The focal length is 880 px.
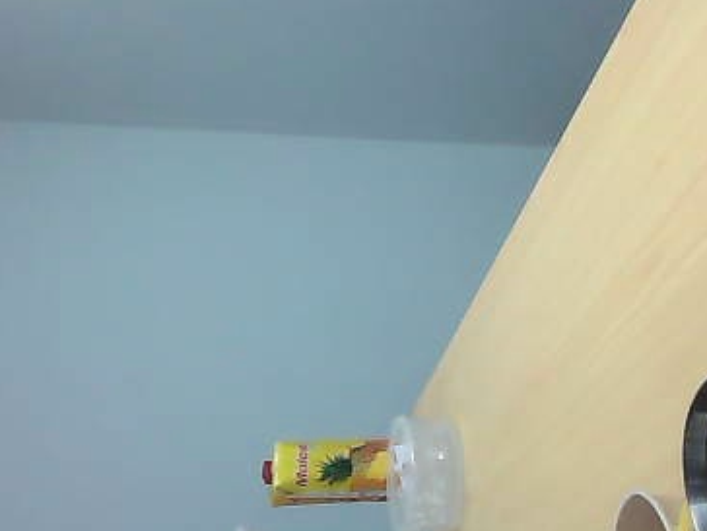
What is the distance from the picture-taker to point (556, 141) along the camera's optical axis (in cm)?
293.7

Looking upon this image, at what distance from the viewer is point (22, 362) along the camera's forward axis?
2.383 m

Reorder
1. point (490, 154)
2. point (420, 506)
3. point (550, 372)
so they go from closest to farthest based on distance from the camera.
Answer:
1. point (550, 372)
2. point (420, 506)
3. point (490, 154)

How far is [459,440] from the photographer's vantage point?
3.916 feet

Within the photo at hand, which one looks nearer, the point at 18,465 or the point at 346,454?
the point at 346,454

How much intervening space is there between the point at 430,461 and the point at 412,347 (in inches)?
54.90

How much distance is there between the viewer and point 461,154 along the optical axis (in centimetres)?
292.6

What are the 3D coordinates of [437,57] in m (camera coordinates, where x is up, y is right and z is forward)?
(0.604, 0.245, 2.528)

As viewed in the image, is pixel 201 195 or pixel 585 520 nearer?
pixel 585 520

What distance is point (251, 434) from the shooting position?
2371 millimetres

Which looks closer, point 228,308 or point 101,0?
point 101,0

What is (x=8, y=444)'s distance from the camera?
7.467ft

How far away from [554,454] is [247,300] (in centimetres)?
181.0

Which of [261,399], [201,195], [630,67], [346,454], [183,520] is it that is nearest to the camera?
[630,67]

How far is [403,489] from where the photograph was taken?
1.168m

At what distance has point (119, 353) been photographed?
7.975 ft

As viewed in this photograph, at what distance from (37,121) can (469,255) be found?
136.5 cm

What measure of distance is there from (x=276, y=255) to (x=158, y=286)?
13.73 inches

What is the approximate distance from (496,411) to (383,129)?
1.909 m

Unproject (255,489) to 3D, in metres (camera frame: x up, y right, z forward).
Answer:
(-0.568, -0.247, 2.306)

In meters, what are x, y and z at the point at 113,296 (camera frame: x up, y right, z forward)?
(-0.084, -0.662, 2.508)

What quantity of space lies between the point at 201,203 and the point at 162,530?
950 millimetres

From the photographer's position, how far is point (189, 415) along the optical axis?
2374mm
